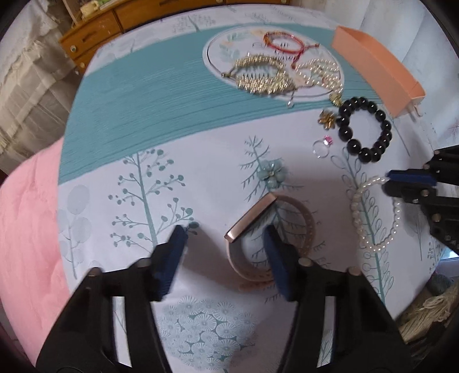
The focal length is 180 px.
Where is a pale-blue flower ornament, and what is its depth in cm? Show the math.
Location: (271, 172)
Opposite edges: (261, 162), (282, 182)
Size in the image = √((282 − 261)² + (182 − 162)²) = 29 px
Physical size ≈ 2.4 cm
Distance = focal length × physical size / size in the image = 180 × 2.4 / 29 = 14.9 cm
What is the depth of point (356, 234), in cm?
11.9
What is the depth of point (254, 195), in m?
0.137
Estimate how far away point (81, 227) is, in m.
0.136
